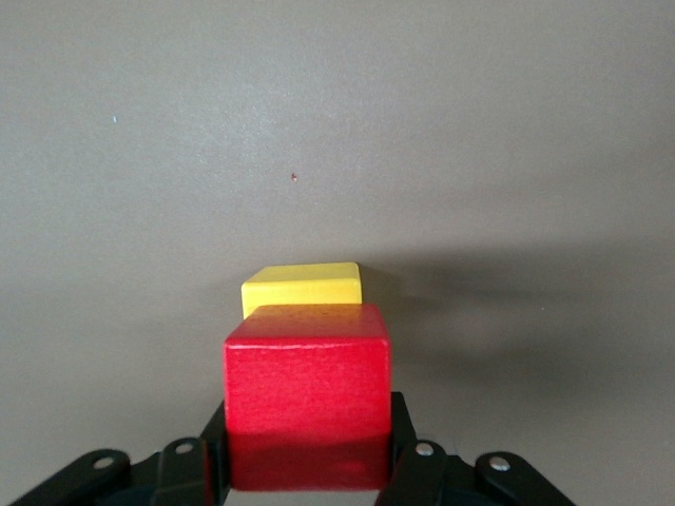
### So is the red block near (306, 395) further from the camera than 20 cm, would you say? Write 1 for yes and 0 for no.
0

### Can you measure the yellow block near (303, 287) to the red block near (306, 395)? Answer in centimetres.
~5.3 cm

### Length of the straight line joining the spot at (313, 444) and the spot at (216, 319)? Answer in centimetres.
~11.3 cm

### Is the yellow block near (303, 287) farther from the camera than the spot at (313, 444), or is it the other way around?
the yellow block near (303, 287)

### What's the as-the-crow-flies distance from the spot at (53, 404) to the spot at (164, 91)? Answer in centimetres.
~18.3 cm

### What is the distance between the camera and the spot at (53, 404)? Answer in centimetres.
~22.8 cm

